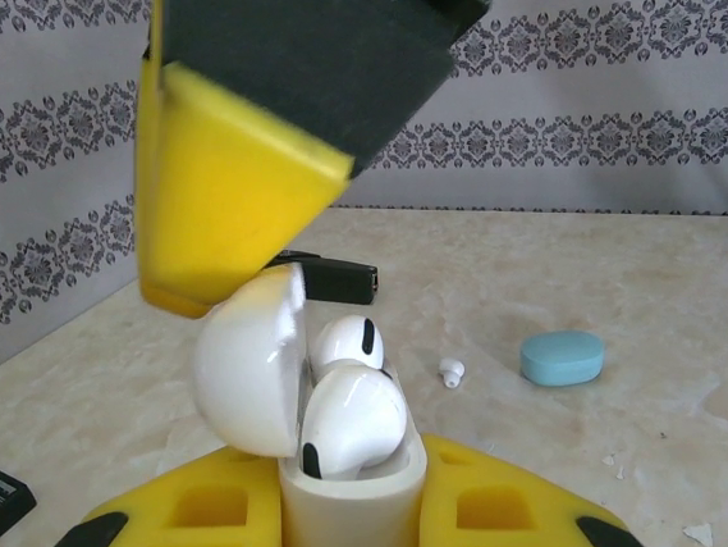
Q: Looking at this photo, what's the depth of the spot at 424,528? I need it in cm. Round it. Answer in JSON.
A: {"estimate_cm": 6}
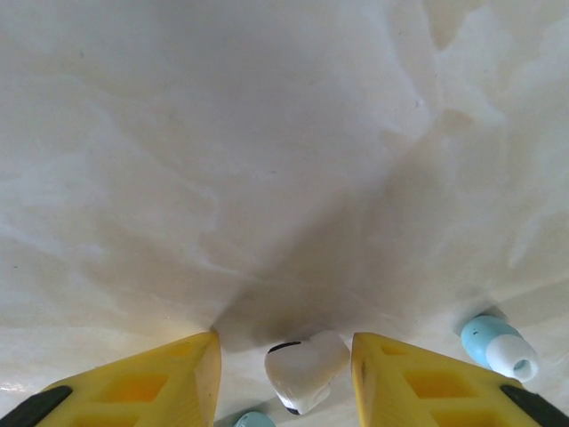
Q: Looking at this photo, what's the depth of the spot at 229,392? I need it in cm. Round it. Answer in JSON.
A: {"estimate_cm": 11}
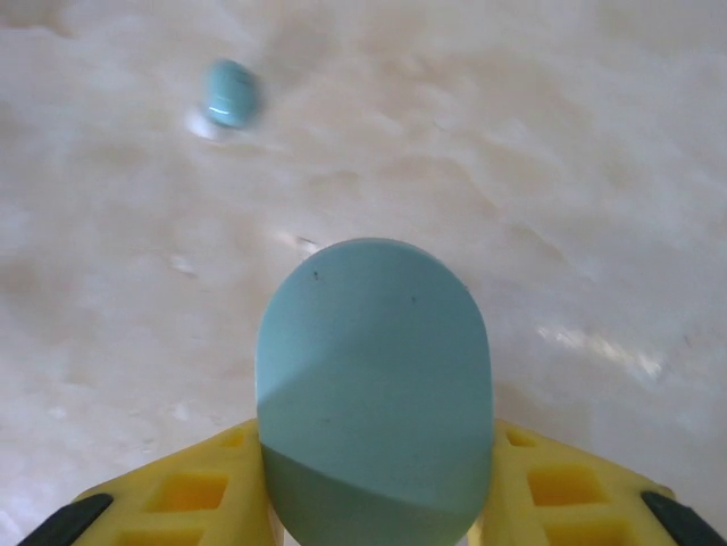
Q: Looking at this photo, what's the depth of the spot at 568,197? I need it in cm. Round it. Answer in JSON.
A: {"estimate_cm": 14}
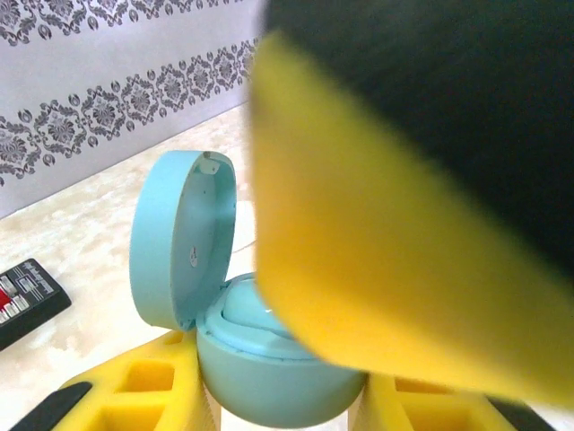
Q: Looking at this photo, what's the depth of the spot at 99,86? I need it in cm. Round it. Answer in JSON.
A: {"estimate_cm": 46}
